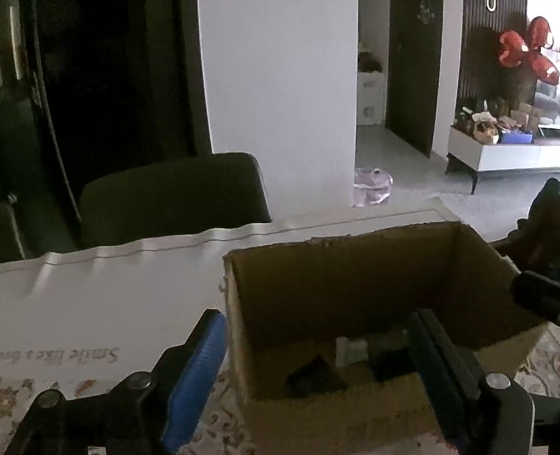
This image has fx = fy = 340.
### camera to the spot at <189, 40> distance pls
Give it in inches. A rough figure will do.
41 in

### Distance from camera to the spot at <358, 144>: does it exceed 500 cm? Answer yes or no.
no

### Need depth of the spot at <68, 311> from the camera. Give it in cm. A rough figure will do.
44 cm

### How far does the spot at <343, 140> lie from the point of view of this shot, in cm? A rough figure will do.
138 cm

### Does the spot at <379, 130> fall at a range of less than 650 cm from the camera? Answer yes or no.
yes

